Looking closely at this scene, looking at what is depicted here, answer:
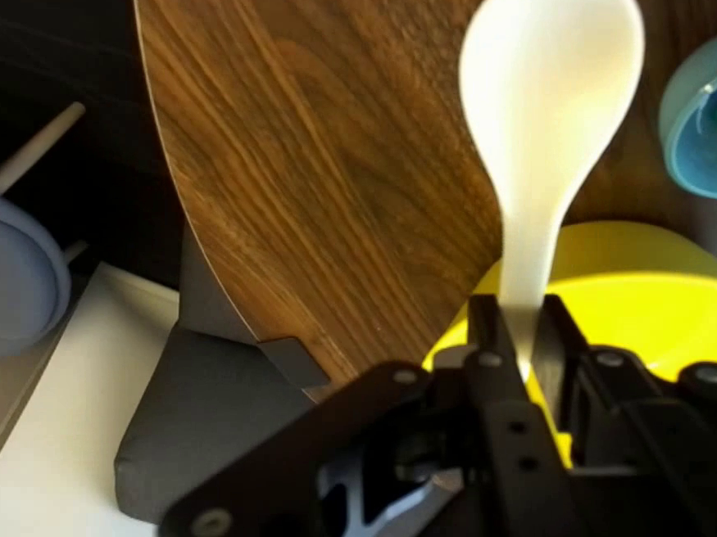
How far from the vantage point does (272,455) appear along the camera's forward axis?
98mm

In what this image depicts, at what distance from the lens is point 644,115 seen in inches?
9.17

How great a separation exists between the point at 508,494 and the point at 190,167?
0.24 meters

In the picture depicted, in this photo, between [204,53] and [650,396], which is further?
[204,53]

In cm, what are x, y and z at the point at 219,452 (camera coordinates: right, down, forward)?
(-32.8, 43.8, 145.5)

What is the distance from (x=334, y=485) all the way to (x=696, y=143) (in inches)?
7.43

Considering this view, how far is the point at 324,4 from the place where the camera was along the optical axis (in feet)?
0.73

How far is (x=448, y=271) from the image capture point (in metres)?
0.31

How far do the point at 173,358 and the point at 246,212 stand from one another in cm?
138.3

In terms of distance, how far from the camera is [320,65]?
24.0 centimetres

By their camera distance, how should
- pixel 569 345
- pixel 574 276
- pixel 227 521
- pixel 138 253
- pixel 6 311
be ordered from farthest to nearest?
pixel 138 253 → pixel 6 311 → pixel 574 276 → pixel 569 345 → pixel 227 521

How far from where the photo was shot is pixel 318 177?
0.28 metres

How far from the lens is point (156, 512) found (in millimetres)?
1539

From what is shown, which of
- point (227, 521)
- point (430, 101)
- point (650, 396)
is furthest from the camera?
point (430, 101)

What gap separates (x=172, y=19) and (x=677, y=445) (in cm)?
22.5

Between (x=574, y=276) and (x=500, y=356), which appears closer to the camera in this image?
(x=500, y=356)

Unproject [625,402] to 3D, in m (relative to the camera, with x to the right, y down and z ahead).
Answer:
(0.048, 0.024, 0.104)

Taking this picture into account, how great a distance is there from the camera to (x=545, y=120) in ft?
0.44

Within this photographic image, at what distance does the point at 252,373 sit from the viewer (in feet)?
5.07

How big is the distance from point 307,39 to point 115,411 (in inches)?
70.43

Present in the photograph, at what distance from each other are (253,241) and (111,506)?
159.0cm

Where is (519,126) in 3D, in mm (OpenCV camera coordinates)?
(37, -32, 135)
